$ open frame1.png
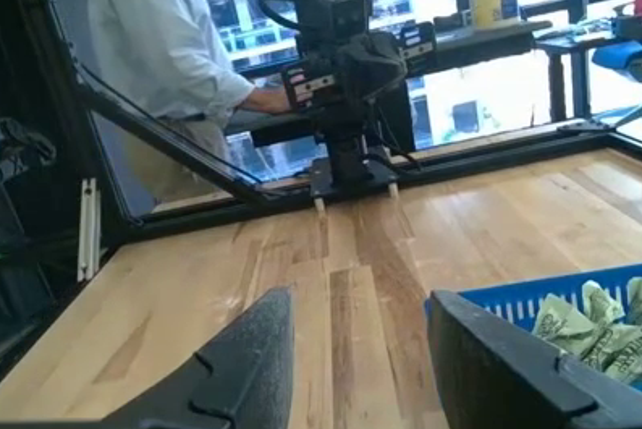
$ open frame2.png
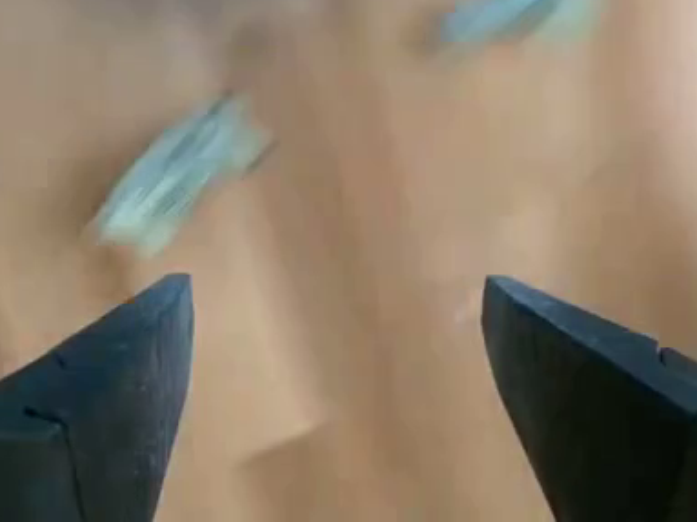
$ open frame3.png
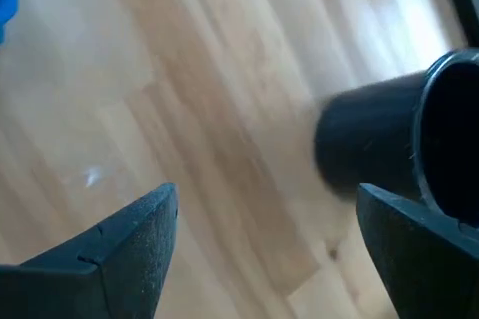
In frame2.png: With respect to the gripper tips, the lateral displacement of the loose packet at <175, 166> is 5.0 cm left.
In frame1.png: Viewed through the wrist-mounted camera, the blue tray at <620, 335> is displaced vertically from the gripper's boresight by 10.7 cm down.
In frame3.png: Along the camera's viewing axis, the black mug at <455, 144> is 22.1 cm out.
